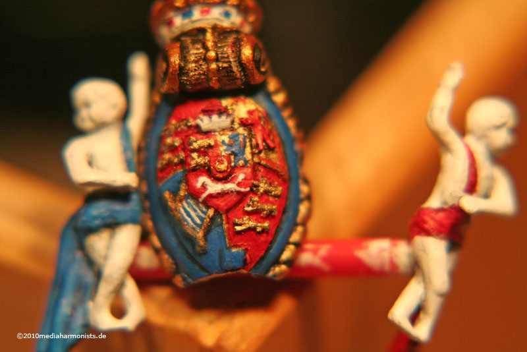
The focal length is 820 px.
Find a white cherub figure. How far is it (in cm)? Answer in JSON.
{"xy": [455, 199], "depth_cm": 8.2}
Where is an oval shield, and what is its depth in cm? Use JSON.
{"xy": [222, 185], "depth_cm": 8.0}
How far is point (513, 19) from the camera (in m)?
0.117
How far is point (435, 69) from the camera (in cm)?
12.2
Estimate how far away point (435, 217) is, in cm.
8.2
